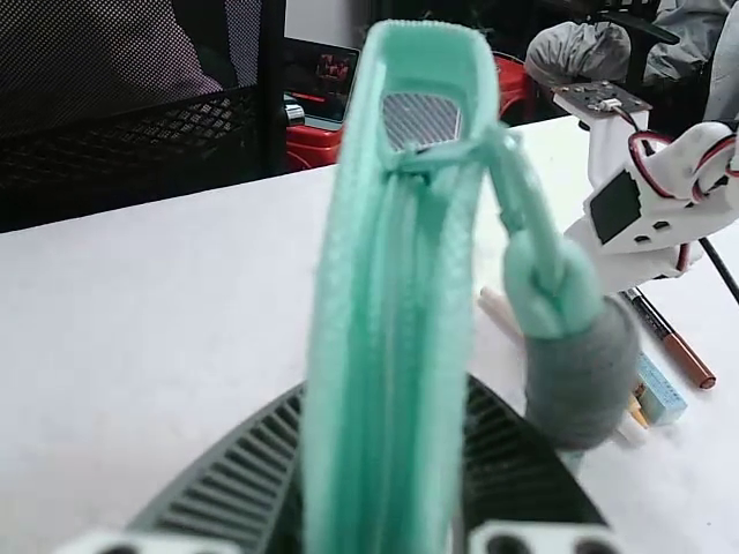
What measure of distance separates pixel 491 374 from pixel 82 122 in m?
0.560

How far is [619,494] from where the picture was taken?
275 millimetres

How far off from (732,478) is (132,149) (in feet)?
2.249

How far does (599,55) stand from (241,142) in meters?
1.255

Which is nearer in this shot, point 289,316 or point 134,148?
point 289,316

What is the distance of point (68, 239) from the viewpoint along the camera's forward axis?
0.429 metres

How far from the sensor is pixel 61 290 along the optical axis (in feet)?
1.256

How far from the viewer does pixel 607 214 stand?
0.282 metres

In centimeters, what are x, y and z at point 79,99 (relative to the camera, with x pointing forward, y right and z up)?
(60.7, -33.6, 20.3)

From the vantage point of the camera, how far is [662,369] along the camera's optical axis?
0.344 m

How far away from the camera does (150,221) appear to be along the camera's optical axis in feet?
1.485

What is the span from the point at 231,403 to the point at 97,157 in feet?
1.568

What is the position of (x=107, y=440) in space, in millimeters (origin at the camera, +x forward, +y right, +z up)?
(289, -144, -91)

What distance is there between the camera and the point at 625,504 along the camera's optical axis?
270mm

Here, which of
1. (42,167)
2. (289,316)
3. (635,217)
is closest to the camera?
(635,217)

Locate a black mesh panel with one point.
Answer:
[116,144]

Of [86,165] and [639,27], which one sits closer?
[86,165]

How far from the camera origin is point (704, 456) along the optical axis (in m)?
0.294
